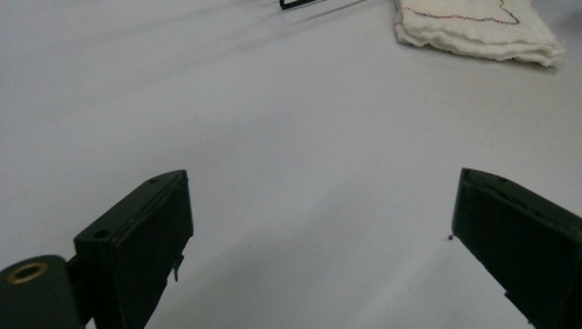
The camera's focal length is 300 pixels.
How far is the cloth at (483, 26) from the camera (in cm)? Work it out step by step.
Real size ~ 13.7 cm
Edge pixels: (395, 16), (554, 35)
Size in the image = sqrt((554 - 395)**2 + (35 - 16)**2) = 160 px
Distance = focal length * real size / size in the image = 300 * 13.7 / 160 = 25.7 cm
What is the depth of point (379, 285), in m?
0.129
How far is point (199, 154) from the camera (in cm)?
16.2
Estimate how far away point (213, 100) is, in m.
0.188
